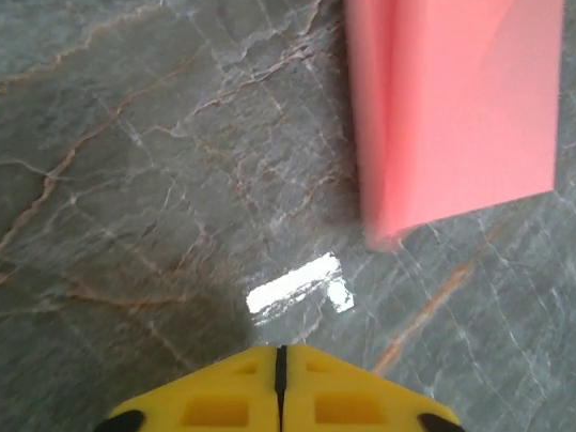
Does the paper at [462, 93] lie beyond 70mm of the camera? yes
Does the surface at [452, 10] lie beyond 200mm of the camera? no
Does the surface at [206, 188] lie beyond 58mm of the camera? yes
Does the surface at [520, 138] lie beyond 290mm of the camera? no
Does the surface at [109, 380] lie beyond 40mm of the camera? yes
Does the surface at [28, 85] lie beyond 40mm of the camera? yes
